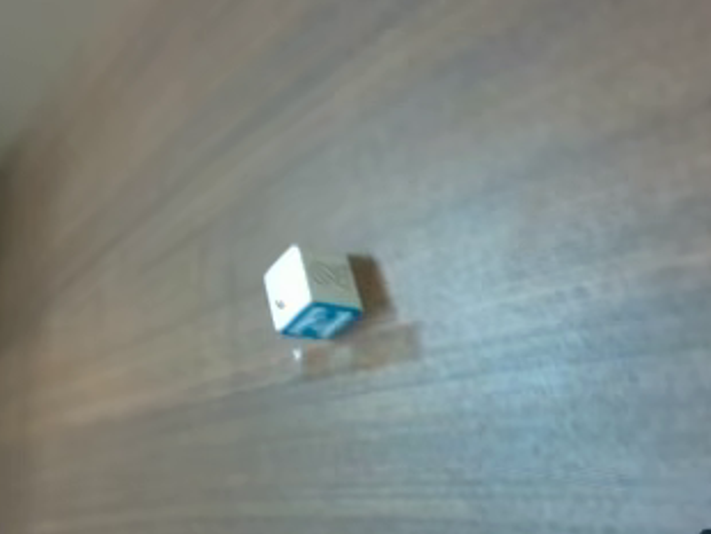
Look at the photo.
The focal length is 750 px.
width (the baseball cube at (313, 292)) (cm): 4
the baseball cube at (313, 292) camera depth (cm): 32
